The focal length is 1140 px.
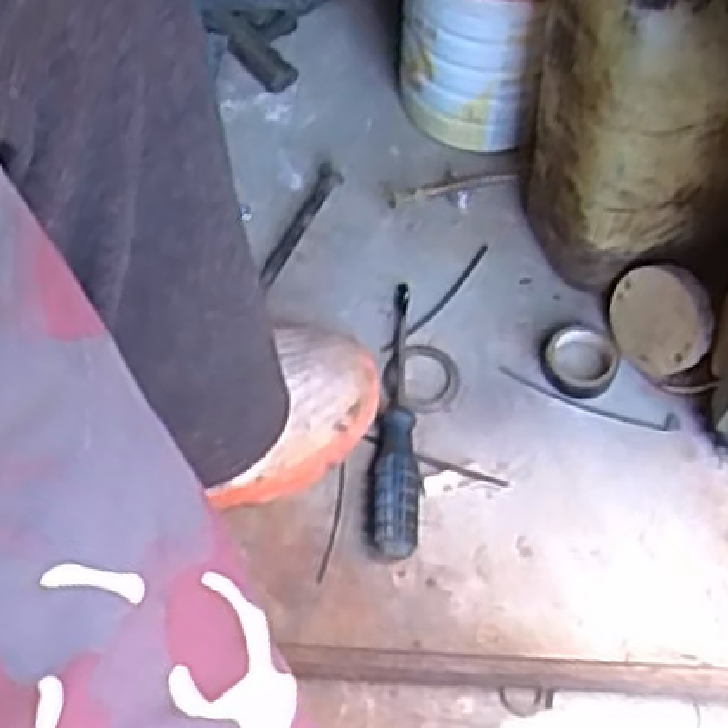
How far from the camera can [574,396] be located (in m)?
0.746

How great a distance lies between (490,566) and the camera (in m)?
0.697

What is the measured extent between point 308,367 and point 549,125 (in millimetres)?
210

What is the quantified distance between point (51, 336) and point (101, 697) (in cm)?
9.7

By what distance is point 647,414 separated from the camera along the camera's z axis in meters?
0.739

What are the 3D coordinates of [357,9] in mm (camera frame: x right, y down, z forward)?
(-5, -287, 901)

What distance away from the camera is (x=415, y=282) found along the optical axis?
2.583 feet

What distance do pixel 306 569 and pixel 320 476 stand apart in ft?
0.185

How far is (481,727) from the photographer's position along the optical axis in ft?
2.161

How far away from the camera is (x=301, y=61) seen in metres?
0.877

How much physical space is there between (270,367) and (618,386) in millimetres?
264

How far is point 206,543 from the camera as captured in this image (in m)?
0.334

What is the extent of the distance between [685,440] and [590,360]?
76 millimetres

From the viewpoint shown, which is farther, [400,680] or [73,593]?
[400,680]

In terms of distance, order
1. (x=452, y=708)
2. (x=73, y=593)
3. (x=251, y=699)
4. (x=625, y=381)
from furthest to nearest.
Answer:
1. (x=625, y=381)
2. (x=452, y=708)
3. (x=251, y=699)
4. (x=73, y=593)

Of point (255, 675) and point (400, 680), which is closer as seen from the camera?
point (255, 675)

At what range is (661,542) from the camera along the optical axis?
2.319 ft

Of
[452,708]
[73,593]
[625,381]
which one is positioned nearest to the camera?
[73,593]

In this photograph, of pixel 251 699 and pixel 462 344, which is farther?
pixel 462 344

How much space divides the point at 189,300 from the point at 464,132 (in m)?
0.397

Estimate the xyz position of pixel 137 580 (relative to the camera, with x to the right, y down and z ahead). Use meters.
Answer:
(-0.061, 0.057, 0.308)

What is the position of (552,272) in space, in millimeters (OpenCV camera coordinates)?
(130, -64, 788)

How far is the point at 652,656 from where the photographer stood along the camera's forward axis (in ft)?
2.186
